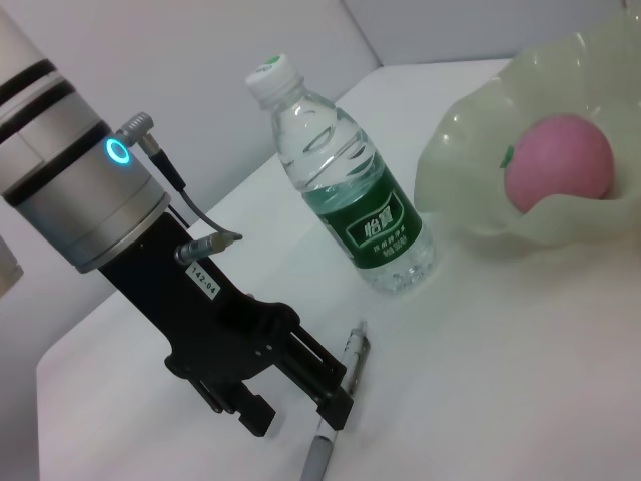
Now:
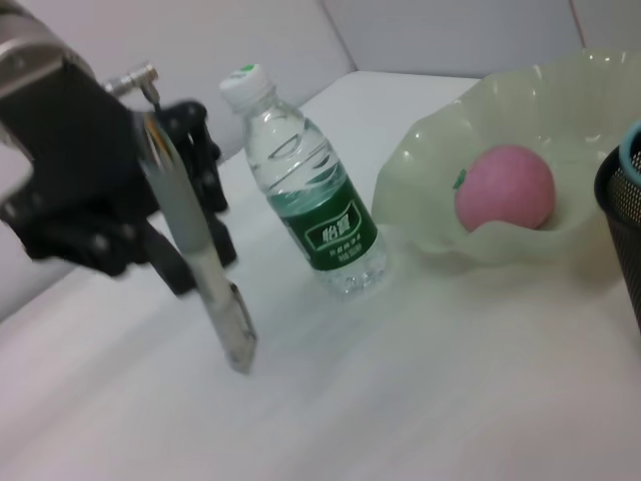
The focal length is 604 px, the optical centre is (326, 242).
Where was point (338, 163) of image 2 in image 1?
[374, 154]
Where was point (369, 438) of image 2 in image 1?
[435, 441]
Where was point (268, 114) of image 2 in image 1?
[299, 107]
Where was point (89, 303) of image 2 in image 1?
[133, 323]
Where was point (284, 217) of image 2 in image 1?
[323, 215]
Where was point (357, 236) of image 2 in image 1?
[400, 229]
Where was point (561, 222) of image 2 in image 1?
[624, 191]
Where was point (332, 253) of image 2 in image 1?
[375, 248]
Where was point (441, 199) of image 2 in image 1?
[487, 183]
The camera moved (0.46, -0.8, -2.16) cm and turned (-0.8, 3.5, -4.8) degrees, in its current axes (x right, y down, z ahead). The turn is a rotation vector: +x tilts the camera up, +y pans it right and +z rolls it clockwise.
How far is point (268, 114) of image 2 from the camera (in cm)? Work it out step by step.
In image 1: (299, 107)
Lens distortion: small
Corrected for the turn = (299, 107) rotated by (0.8, -3.5, 4.8) degrees = (274, 94)
Parallax in y = 94 - 114 = -20 px
Pixels from centre = 94 - 242 = -148 px
Depth = (focal length * move down - pixels from centre * move ahead) / parallax = (604 * (-0.8) - (-148) * (-2.16)) / (-20) = (-483.2 - 319.68) / (-20) = -802.88 / (-20) = 40.1 cm
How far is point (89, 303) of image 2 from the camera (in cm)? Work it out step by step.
In image 1: (133, 323)
Lens distortion: small
Corrected for the turn = (133, 323) rotated by (0.8, -3.5, 4.8) degrees = (86, 298)
Parallax in y = 298 - 303 = -5 px, too small to triangulate
Estimated depth ≈ 67.9 cm
